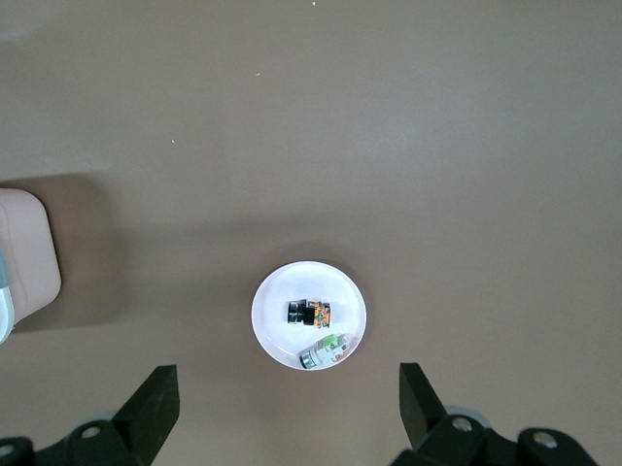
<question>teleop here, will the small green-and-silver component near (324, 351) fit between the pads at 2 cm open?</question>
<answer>no</answer>
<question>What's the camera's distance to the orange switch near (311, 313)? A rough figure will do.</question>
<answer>59 cm</answer>
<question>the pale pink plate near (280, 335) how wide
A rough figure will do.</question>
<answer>18 cm</answer>
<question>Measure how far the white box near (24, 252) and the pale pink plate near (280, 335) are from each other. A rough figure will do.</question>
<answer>40 cm</answer>
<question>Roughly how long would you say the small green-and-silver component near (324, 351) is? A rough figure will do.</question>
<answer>9 cm</answer>
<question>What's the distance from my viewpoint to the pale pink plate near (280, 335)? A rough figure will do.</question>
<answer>62 cm</answer>
